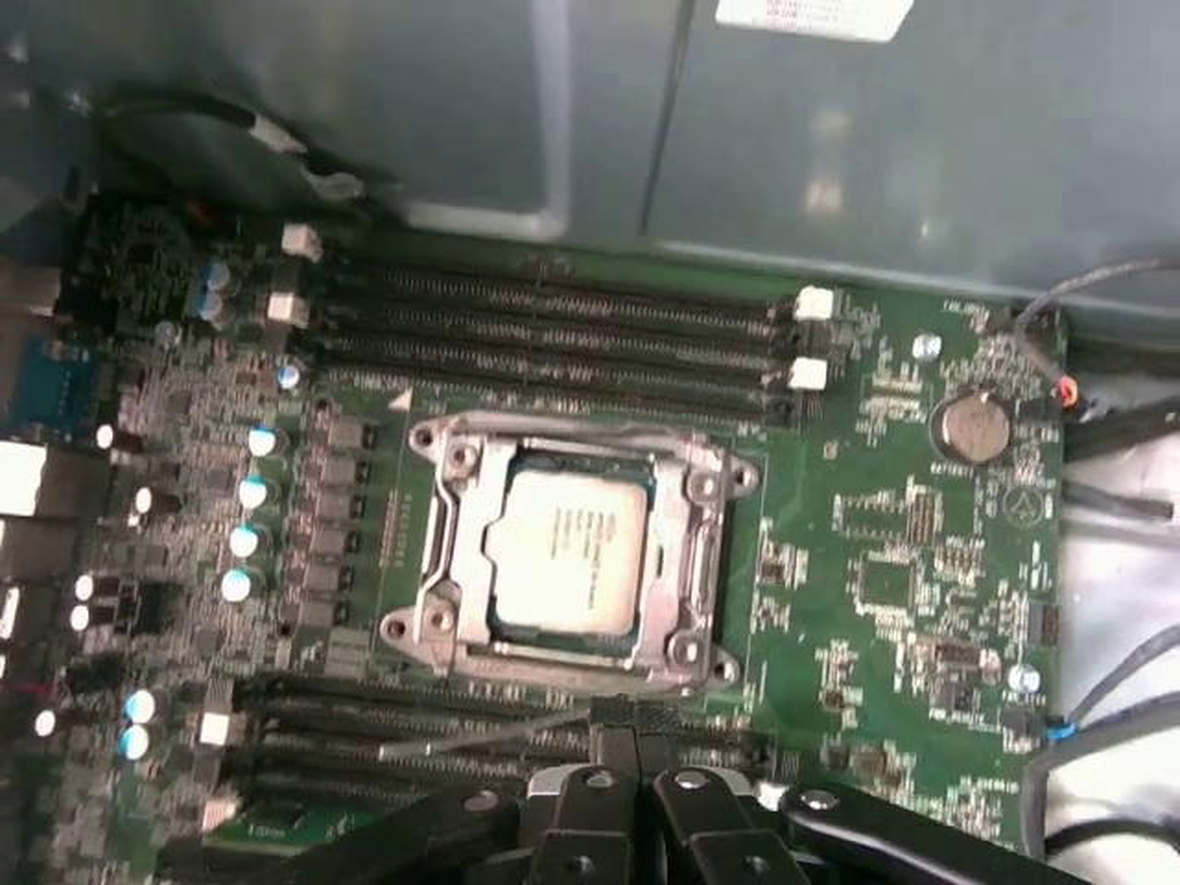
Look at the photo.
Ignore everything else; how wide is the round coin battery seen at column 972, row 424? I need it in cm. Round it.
~2 centimetres

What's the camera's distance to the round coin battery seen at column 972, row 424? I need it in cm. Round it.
~22 centimetres

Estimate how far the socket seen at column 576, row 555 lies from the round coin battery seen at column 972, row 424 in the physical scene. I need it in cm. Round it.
~12 centimetres

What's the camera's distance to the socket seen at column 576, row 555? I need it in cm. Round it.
~21 centimetres

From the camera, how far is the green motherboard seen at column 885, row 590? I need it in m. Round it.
~0.22 metres

